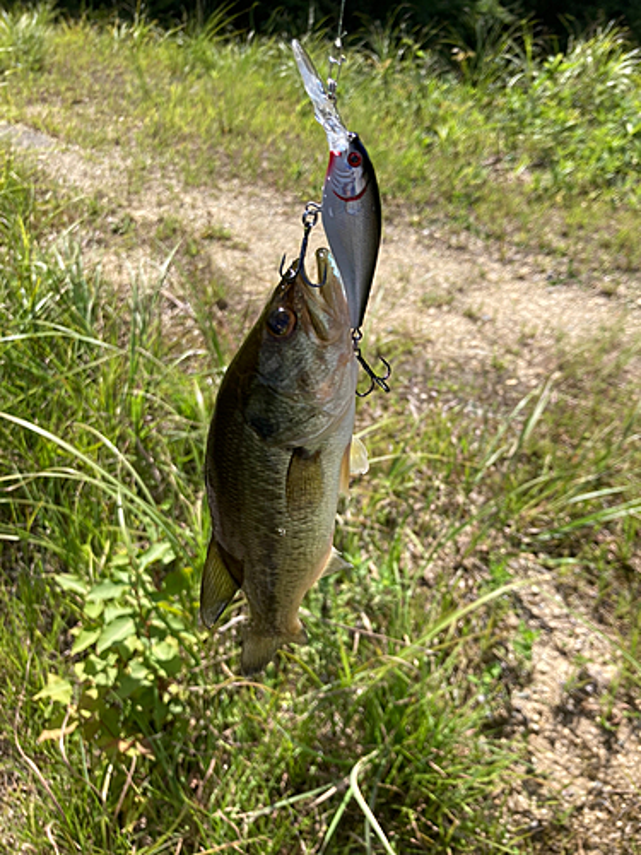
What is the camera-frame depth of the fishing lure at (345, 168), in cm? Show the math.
Edge pixels: (307, 55), (354, 329)
Actual size across the view: about 9.4 cm
Size in pixels = sqrt((354 - 307)^2 + (329 - 55)^2) = 278 px
Focal length: about 920 px
Distance = focal length * actual size / size in pixels = 920 * 9.4 / 278 = 31.1 cm
